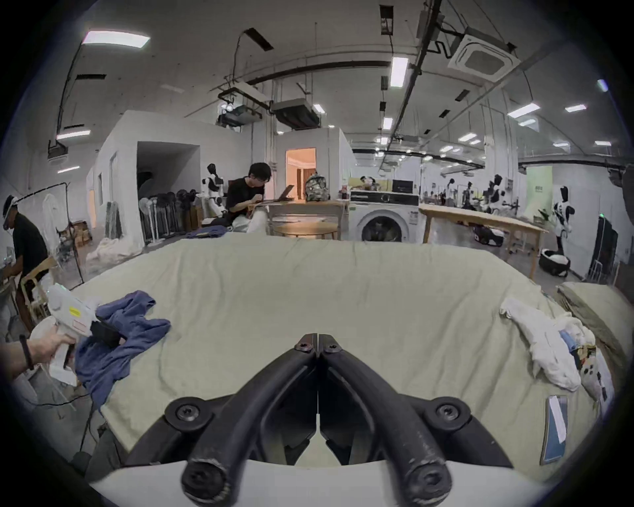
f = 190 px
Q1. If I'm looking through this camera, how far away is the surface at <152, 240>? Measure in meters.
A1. 3.207

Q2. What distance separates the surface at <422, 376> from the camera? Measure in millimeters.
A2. 249

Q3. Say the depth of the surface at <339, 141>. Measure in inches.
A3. 225.4

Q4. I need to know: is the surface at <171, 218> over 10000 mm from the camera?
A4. no

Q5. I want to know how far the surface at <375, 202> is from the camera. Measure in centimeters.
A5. 145.1

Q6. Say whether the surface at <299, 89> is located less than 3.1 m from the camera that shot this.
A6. no

